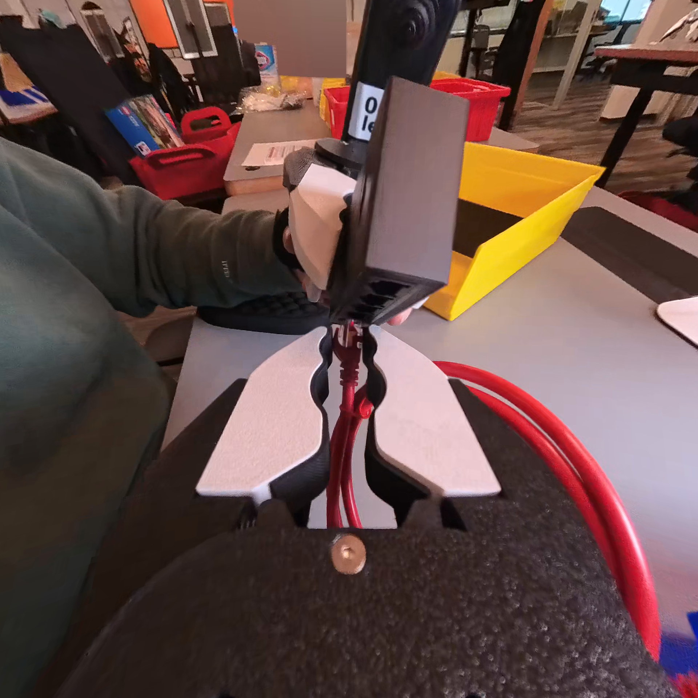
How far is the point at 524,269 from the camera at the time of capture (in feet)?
1.36

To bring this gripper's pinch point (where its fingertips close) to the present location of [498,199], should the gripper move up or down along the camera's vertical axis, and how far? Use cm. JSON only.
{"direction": "up", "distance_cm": 23.8}

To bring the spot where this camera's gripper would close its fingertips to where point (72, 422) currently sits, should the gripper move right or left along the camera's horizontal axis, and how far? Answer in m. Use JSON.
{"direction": "left", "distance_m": 0.197}

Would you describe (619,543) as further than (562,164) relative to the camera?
No

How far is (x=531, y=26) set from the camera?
96.07 inches

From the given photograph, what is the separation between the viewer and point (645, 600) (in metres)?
0.07

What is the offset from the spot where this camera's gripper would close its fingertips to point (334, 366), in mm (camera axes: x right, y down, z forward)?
(-15, 27, 165)

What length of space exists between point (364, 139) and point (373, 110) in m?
0.02

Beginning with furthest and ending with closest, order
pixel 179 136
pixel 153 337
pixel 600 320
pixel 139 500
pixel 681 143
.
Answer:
pixel 681 143 > pixel 179 136 > pixel 153 337 > pixel 600 320 > pixel 139 500

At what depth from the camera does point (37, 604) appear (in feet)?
0.50

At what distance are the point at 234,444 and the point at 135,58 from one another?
4522mm

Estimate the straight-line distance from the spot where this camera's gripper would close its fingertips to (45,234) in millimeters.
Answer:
310

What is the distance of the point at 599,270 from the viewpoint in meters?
0.40

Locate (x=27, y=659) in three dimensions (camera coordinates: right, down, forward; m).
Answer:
(-0.158, 0.153, 0.144)

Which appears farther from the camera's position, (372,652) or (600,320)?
(600,320)

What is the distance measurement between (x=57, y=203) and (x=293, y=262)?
262 millimetres

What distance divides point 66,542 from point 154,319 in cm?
125.9

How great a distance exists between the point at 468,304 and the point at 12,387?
39.2 centimetres

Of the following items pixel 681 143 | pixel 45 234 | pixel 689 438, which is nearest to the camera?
pixel 689 438

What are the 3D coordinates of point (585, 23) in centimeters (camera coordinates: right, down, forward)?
(307.7, -423.5, 380.5)

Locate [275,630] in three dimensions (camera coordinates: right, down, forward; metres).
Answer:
(-0.011, 0.040, 0.042)

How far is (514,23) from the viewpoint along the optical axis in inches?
104.07

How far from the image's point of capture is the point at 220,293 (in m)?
0.34

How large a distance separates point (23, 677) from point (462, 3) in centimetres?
410.4

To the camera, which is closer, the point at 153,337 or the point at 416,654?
the point at 416,654

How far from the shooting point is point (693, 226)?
154.6cm

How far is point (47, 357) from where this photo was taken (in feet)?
0.67
